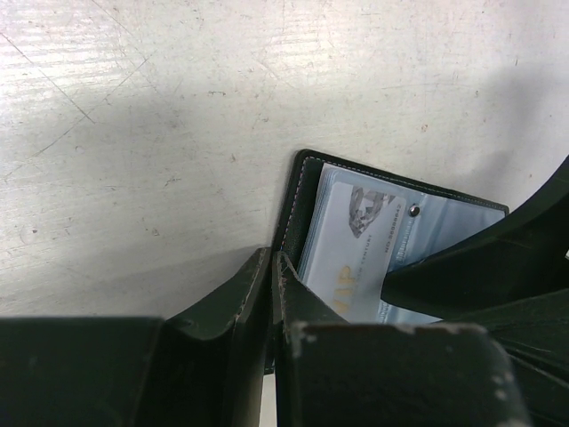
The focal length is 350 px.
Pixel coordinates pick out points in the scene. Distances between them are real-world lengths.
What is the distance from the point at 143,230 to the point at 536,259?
17.8 cm

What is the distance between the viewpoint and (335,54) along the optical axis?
0.476 feet

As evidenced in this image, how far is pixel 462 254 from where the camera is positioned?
6.75 inches

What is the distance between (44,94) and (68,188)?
2.8cm

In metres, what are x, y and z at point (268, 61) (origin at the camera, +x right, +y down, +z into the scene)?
(-0.006, -0.059, 0.132)

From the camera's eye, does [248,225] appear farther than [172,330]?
Yes

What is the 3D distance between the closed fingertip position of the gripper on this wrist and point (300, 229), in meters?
0.02

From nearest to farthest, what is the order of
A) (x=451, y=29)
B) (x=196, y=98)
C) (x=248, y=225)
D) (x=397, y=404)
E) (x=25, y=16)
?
(x=397, y=404), (x=25, y=16), (x=196, y=98), (x=248, y=225), (x=451, y=29)

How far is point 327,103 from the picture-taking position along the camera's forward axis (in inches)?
5.87

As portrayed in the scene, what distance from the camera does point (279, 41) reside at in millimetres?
132

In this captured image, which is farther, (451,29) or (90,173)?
(451,29)

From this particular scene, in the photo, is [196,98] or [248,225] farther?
[248,225]

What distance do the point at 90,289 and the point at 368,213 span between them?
117 mm

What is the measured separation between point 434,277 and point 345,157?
76mm

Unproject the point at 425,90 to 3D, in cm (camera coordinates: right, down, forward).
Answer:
(7.2, -6.4, 17.4)

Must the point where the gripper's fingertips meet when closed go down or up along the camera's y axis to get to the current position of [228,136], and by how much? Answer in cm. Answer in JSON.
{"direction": "up", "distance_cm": 4.8}

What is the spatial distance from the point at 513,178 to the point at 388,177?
116 mm

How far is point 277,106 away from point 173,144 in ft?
0.14

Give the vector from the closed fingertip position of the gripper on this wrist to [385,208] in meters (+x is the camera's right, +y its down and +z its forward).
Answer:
(0.053, -0.021, 0.016)

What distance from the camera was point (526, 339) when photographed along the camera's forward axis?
12.1 cm

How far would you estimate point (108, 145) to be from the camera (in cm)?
11.3

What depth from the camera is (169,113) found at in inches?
4.71

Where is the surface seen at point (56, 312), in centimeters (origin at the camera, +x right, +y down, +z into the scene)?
(-7.7, 3.2, 11.8)

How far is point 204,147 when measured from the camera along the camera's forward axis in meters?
0.13

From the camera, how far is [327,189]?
148mm

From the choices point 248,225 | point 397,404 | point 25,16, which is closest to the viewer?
point 397,404

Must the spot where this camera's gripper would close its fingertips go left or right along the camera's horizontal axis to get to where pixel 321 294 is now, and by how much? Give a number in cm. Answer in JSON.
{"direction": "right", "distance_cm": 2.3}
